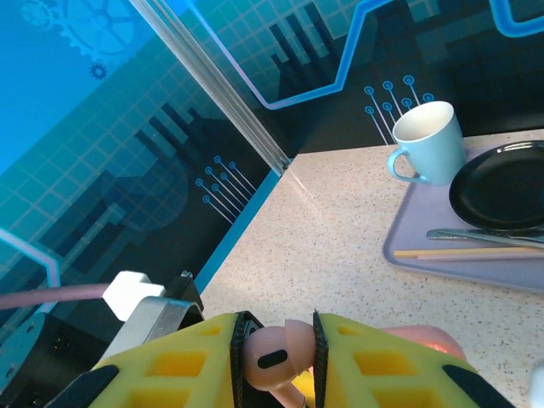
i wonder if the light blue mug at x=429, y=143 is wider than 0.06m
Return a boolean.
true
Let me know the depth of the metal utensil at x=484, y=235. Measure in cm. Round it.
39cm
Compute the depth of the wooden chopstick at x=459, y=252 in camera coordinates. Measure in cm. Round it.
41cm
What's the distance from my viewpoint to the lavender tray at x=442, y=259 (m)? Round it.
0.42m
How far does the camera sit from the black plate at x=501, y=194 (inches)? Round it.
17in
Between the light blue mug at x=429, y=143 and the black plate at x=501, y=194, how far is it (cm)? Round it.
11cm
